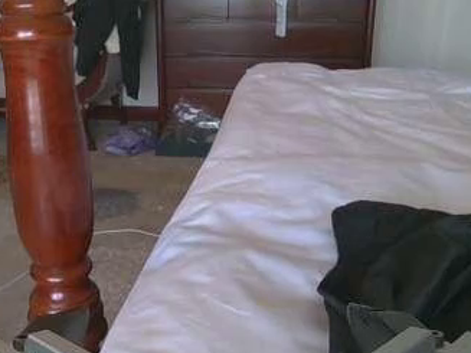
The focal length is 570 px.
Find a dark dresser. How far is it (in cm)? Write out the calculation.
Location: (213, 23)
Endpoints: (159, 54), (370, 52)
Size in the image = sqrt((370 - 159)^2 + (54 - 52)^2) = 211 px
Actual size ≈ 114.2 cm
Depth = focal length * actual size / size in the image = 570 * 114.2 / 211 = 308.5 cm
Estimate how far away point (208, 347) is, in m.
0.399
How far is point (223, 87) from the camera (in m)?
3.162
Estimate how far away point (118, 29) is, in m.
2.791
